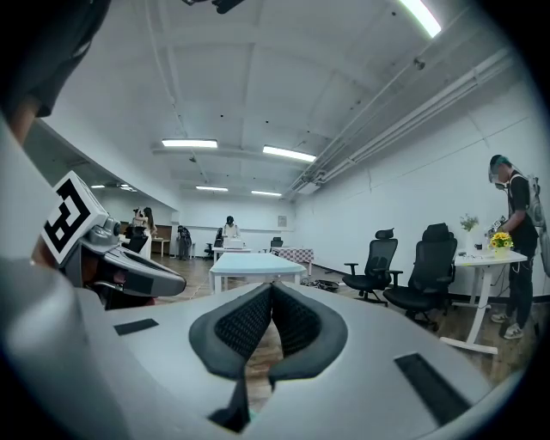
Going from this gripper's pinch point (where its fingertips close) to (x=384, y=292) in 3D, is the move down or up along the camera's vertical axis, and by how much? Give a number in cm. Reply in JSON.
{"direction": "down", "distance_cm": 68.2}

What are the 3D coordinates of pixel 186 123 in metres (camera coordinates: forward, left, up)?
(2.481, 2.154, 2.384)

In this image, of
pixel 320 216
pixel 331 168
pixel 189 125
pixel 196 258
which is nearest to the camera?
pixel 189 125

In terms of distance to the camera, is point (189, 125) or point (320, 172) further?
point (320, 172)

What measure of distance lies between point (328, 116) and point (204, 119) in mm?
2930

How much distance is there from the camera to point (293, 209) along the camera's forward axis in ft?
21.22

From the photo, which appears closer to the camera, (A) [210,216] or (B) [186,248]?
(B) [186,248]

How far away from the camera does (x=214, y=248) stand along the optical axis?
2.70m

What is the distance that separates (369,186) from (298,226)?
3769 millimetres

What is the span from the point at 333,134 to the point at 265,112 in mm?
1806

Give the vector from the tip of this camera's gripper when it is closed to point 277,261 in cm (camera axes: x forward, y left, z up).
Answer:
(129.7, -5.9, -43.8)

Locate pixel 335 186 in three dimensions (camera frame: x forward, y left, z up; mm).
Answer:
(3845, -2017, 989)

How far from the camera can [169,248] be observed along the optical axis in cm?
467.2

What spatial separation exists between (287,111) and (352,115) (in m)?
1.50

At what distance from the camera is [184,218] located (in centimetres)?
508.6

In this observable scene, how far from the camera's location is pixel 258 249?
577.1 centimetres

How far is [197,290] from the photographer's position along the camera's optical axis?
2.00 metres

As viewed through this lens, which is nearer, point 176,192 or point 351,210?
point 351,210

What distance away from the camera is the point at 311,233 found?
5.00 meters

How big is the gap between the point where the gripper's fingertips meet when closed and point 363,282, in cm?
190.9

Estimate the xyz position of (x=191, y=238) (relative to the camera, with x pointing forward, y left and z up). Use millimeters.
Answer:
(5068, 3528, -900)

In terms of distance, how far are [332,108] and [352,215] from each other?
262.9 cm

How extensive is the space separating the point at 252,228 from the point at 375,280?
5.04 meters

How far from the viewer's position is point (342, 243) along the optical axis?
3.39m

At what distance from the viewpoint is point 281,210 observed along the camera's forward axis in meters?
6.31

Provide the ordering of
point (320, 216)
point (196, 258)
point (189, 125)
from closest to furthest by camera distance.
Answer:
point (189, 125)
point (320, 216)
point (196, 258)

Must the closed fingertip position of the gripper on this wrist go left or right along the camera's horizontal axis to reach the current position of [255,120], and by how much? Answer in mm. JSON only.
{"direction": "left", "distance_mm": 387}
